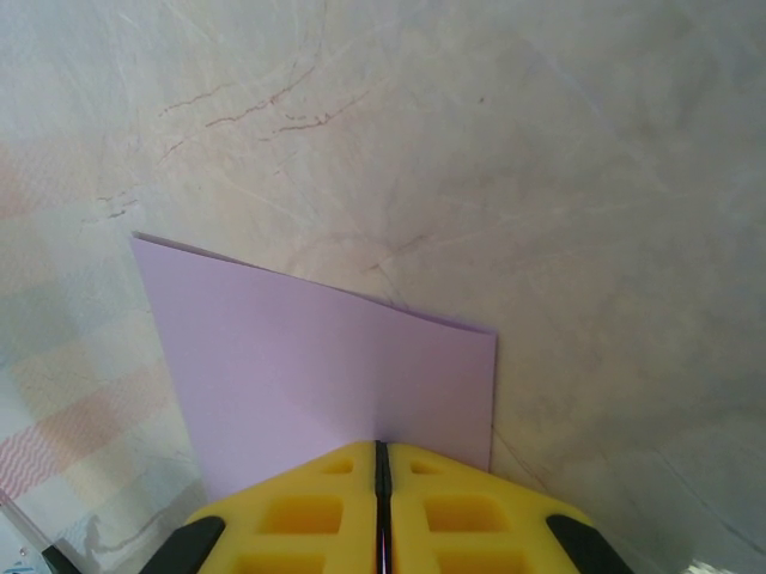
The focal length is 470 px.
1. Left of the end effector or right of it, where's the paper at column 291, row 370?
(a) right
(b) left
(b)
2. vertical offset of the paper at column 291, row 370 from the tool axis in the end effector's frame?
0.012 metres up
3. What's the along-axis gap between the gripper tips and the paper at column 291, row 370?
0.015 metres
